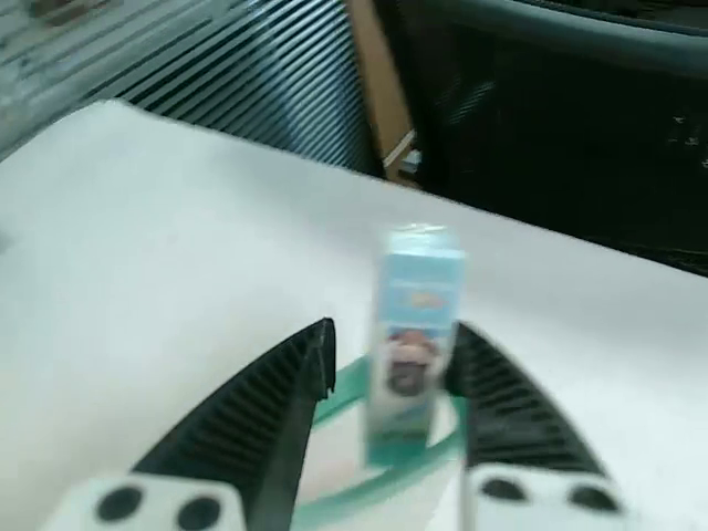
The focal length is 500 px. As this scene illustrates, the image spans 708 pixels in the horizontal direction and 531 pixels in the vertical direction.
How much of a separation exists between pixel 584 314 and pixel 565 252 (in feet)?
0.176

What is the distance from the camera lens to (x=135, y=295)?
39.0cm

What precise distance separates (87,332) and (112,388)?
0.055m

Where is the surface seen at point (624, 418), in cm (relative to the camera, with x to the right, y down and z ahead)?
(16.4, 9.8, 32.0)

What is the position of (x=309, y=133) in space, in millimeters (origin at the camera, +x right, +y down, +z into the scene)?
(-124, -280, 1053)

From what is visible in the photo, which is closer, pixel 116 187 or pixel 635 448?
pixel 635 448

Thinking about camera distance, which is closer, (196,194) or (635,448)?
(635,448)

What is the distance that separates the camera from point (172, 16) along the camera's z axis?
71.2 cm

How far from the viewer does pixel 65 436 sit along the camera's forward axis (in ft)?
1.060

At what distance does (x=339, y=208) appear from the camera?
1.402 ft

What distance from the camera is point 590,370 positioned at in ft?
1.114

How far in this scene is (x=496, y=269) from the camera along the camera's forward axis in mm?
385

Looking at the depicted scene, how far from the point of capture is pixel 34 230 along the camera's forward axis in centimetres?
43.8

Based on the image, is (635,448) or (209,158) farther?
(209,158)

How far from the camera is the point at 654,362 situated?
1.121 ft

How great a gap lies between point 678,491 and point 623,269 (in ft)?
0.518

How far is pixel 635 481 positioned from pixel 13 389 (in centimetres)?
40.7

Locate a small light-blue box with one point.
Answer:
(415, 332)
